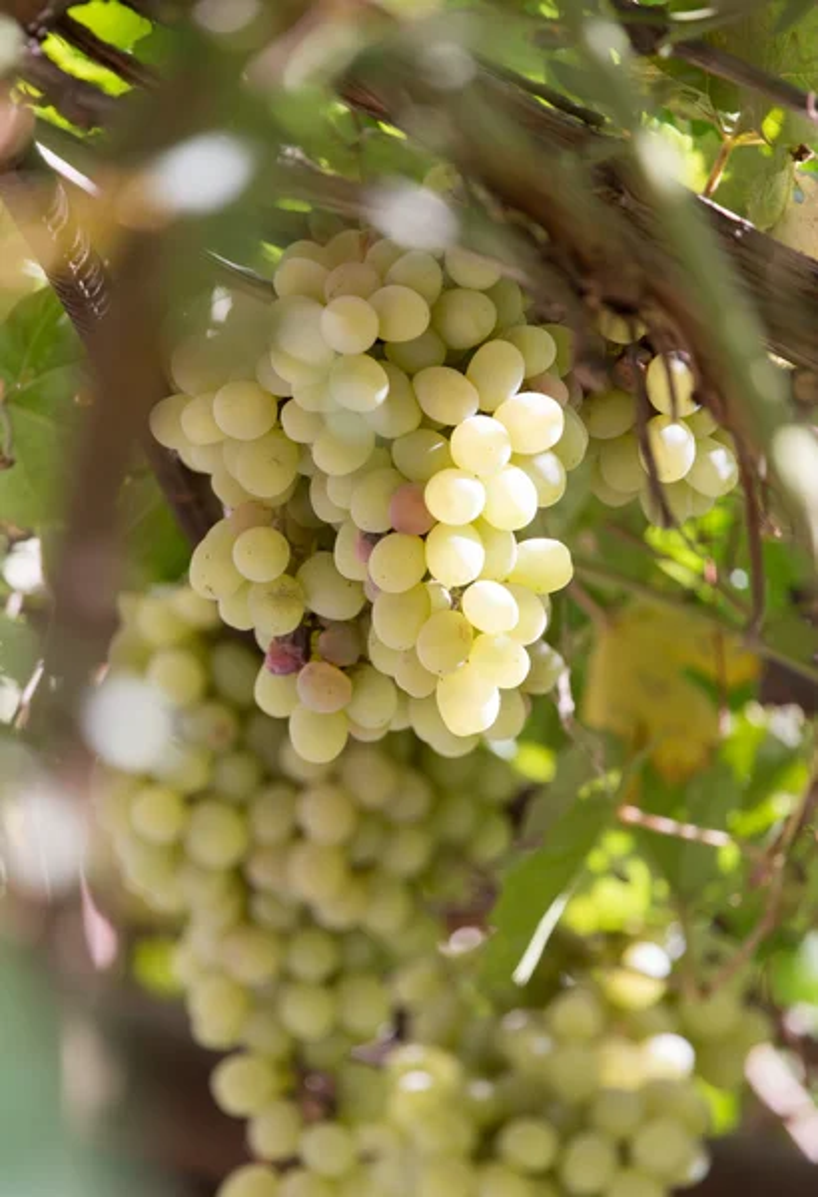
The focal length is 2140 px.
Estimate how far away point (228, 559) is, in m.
0.656
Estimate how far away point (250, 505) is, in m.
0.650
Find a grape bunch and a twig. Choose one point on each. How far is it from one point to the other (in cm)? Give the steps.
Grape bunch: pixel (384, 493), depth ~ 62.4 cm
Twig: pixel (753, 541), depth ~ 66.9 cm
Gap across the image ~ 11.6 cm
Depth gap = 66.9 - 62.4 = 4.5 cm
Total distance = sqrt(gap across the image**2 + depth gap**2) = sqrt(11.6**2 + 4.5**2) = 12.4 cm
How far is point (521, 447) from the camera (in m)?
0.626
